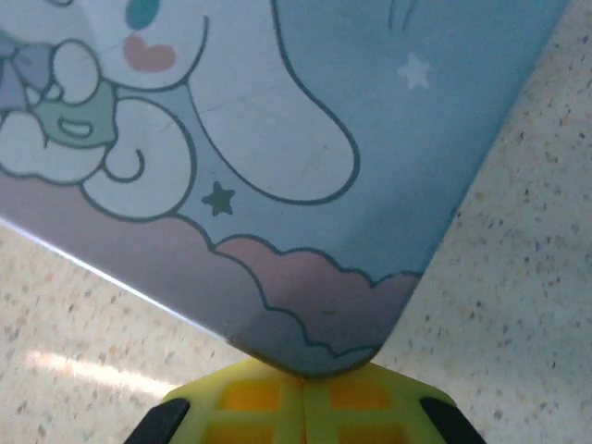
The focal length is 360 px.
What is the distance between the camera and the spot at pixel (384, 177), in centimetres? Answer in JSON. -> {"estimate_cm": 6.3}
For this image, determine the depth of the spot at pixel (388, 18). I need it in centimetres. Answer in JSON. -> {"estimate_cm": 6.1}
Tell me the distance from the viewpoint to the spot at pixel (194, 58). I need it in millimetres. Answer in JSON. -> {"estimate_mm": 62}
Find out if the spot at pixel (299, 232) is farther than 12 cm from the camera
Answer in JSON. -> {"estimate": false}
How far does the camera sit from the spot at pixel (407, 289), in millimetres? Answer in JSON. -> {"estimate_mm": 65}
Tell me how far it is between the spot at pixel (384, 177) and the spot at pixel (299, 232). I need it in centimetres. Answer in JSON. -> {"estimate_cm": 1.8}
